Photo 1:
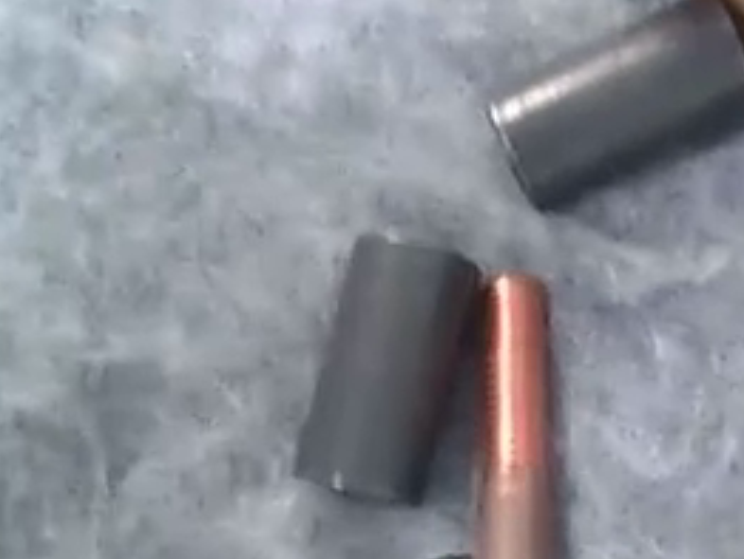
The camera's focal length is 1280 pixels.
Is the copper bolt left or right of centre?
Right.
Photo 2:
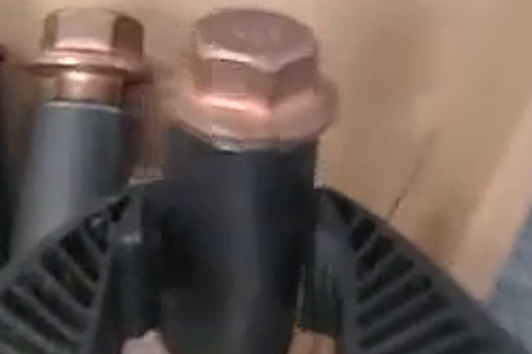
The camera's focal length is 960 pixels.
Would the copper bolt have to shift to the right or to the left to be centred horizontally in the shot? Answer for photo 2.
Right.
